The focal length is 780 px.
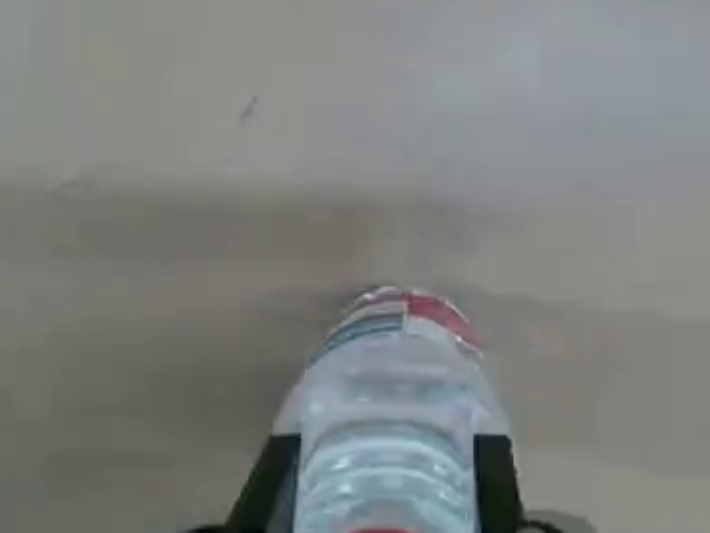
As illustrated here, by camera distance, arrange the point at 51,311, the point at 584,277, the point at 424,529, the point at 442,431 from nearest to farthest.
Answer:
1. the point at 424,529
2. the point at 442,431
3. the point at 584,277
4. the point at 51,311

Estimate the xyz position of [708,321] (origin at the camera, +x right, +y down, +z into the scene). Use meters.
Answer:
(0.151, 0.024, 0.321)

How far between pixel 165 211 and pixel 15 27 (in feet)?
0.326

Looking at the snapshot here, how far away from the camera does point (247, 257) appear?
340mm

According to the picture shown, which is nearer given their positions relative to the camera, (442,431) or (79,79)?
(442,431)

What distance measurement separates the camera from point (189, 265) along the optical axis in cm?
34.4

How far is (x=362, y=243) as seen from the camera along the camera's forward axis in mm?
333

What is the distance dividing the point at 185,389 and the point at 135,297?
4.6 cm

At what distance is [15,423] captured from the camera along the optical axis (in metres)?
0.367

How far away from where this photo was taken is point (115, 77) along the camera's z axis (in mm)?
332

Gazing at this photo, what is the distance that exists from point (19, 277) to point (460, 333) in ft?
0.667

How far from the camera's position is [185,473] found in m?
0.361

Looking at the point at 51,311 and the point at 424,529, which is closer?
the point at 424,529

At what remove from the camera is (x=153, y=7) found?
1.065ft

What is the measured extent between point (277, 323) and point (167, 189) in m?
0.074

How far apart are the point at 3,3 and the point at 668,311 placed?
310 millimetres

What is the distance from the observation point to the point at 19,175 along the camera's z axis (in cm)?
34.5

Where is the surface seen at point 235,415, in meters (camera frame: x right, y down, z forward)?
(-0.051, 0.065, 0.354)

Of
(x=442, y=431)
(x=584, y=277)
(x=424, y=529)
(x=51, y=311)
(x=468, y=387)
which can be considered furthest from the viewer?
(x=51, y=311)

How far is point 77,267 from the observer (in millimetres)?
350

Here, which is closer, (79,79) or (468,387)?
(468,387)

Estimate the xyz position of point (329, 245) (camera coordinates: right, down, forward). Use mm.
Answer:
(-10, -9, 335)

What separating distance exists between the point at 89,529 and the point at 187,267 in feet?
0.424
